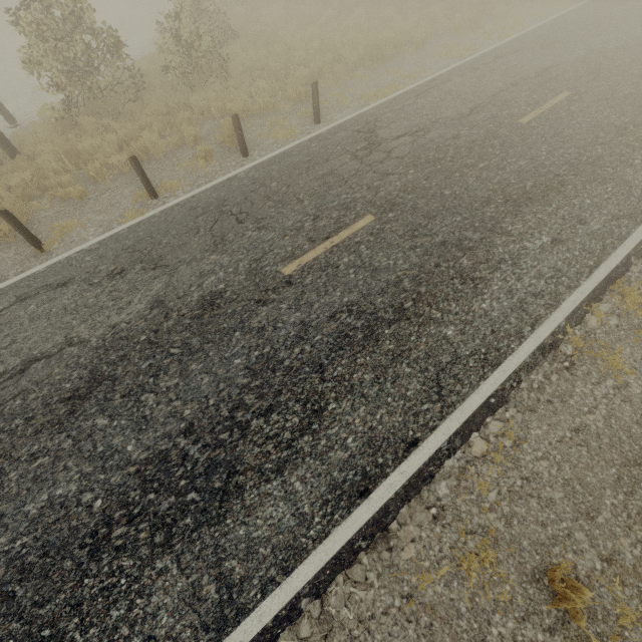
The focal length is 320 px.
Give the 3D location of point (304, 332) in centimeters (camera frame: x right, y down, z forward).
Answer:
(-26, 18, 509)

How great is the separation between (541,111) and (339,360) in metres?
8.77

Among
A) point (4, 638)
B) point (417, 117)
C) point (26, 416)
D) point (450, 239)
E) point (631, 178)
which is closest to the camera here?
point (4, 638)

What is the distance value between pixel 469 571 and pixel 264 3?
2229cm

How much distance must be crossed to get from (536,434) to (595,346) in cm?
186

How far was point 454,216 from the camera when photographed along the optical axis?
20.8 ft

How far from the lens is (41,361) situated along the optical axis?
16.8ft

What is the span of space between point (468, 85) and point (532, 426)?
9.94 m

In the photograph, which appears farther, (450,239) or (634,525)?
(450,239)

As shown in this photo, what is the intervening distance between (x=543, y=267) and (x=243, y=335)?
525cm

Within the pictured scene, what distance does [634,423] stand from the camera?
169 inches

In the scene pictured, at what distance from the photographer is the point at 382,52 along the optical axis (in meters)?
11.2

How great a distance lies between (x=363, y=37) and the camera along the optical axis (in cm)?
1203

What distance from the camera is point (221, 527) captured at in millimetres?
3758

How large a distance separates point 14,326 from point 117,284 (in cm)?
179

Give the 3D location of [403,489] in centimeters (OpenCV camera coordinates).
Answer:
(101, 206, 393)

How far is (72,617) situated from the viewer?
3387 mm

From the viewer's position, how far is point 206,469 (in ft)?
13.4

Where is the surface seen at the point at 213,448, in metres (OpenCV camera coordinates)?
(-1.42, 1.68, 4.22)

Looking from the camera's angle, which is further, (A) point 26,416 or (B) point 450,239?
(B) point 450,239

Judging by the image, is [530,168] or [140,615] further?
[530,168]

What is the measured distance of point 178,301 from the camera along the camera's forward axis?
5.61 metres

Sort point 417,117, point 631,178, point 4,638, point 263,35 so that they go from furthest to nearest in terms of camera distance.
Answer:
point 263,35 > point 417,117 > point 631,178 > point 4,638
